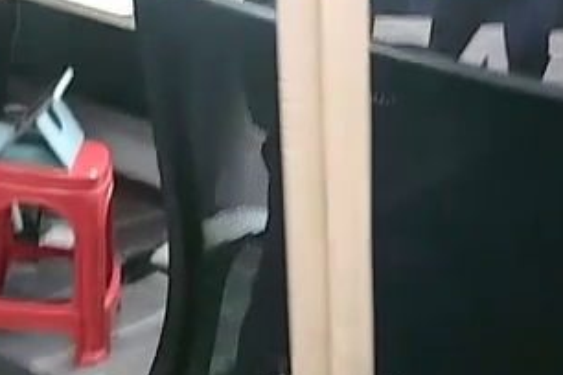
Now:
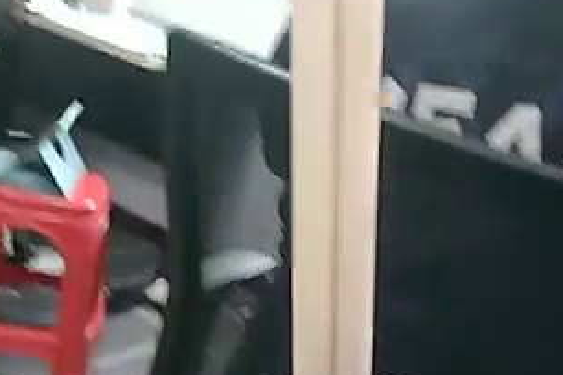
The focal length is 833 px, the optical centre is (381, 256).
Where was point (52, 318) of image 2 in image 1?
[69, 291]
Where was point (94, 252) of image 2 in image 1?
[103, 221]
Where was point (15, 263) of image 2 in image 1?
[25, 239]
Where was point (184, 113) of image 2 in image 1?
[167, 67]
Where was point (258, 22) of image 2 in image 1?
out of view
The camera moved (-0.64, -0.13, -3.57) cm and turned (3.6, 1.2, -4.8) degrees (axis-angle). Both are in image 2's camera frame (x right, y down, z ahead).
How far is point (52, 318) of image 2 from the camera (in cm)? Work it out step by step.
Match in image 1: (69, 291)
Lens distortion: small
Without the rotation = (69, 291) rotated by (-3.6, -1.2, 4.8) degrees = (44, 317)
Shift in x = 44 - 52 = -8 px, too small to triangulate
Depth ~ 175.7 cm
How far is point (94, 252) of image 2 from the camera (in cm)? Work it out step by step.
Match in image 1: (103, 221)
Lens distortion: small
Without the rotation = (103, 221) rotated by (-3.6, -1.2, 4.8) degrees = (86, 249)
Shift in x = 86 - 94 = -8 px, too small to triangulate
Depth ~ 156.3 cm
